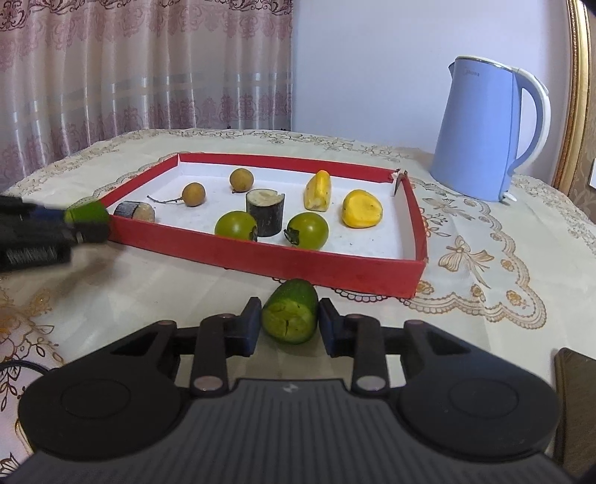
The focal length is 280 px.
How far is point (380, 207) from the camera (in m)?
0.268
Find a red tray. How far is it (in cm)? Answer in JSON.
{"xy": [396, 278], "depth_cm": 17.8}
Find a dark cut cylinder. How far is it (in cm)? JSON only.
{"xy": [263, 202], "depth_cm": 23.9}
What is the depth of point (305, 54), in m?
1.128
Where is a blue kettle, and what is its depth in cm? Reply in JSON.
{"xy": [475, 162], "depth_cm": 35.0}
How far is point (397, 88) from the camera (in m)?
0.954
